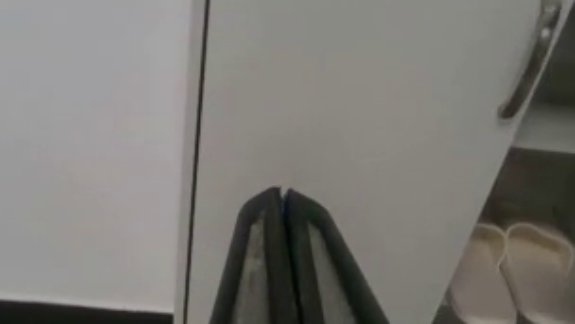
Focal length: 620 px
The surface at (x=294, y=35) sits 390 mm from the camera.
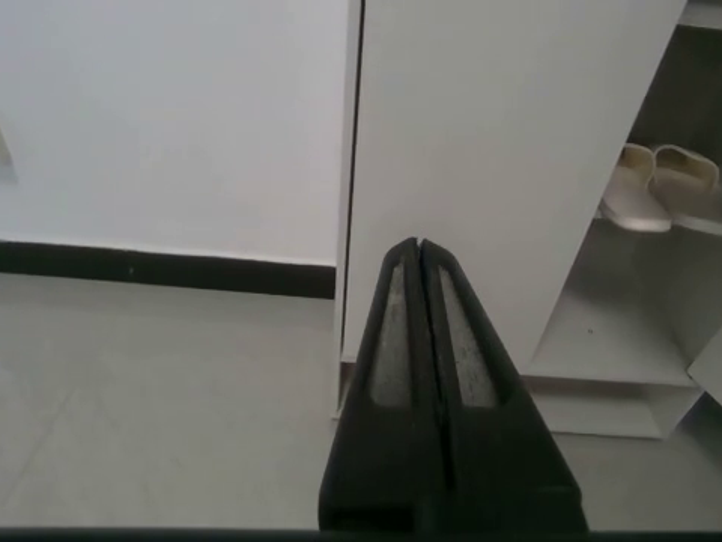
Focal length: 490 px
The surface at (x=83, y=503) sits 549 mm from the camera.
